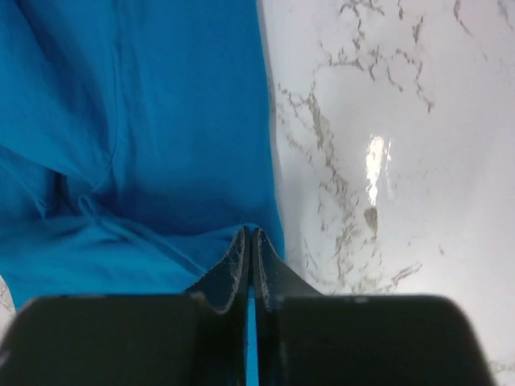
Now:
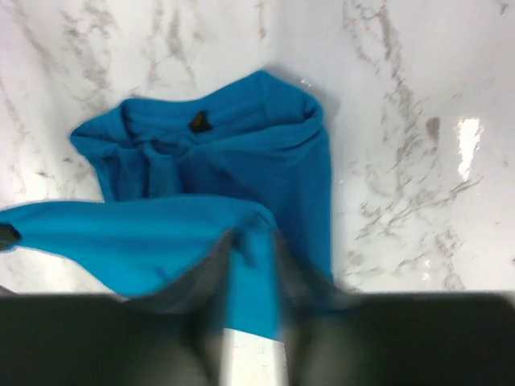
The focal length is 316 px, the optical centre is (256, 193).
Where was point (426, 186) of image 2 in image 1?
[368, 274]
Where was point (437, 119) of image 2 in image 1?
[374, 209]
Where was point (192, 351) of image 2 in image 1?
on the gripper
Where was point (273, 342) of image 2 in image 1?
out of view
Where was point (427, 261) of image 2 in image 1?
hidden
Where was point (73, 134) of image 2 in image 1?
out of view
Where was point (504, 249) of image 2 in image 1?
hidden
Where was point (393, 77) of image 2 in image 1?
[327, 166]
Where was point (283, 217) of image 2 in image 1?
hidden
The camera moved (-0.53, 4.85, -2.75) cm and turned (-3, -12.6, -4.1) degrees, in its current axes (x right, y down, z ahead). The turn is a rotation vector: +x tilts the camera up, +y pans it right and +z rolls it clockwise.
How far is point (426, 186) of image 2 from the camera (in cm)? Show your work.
Match in image 1: (368, 274)
Lens distortion: small
Corrected for the turn = (368, 274) rotated by (3, 12.6, 4.1) degrees = (446, 275)
Parallax in y = 275 - 186 = 89 px
Pixels from centre = 275 - 193 = 82 px
Depth = (focal length × move down - pixels from centre × move ahead) / parallax = (316 × 4.85 - 82 × (-2.75)) / 89 = (1532.6 - (-225.5)) / 89 = 1758.1 / 89 = 19.8 cm
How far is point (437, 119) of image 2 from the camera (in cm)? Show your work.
Match in image 1: (374, 209)
Lens distortion: small
Corrected for the turn = (374, 209) rotated by (3, 12.6, 4.1) degrees = (460, 205)
Parallax in y = 205 - 119 = 86 px
Pixels from centre = 205 - 193 = 12 px
Depth = (focal length × move down - pixels from centre × move ahead) / parallax = (316 × 4.85 - 12 × (-2.75)) / 86 = (1532.6 - (-33)) / 86 = 1565.6 / 86 = 18.2 cm
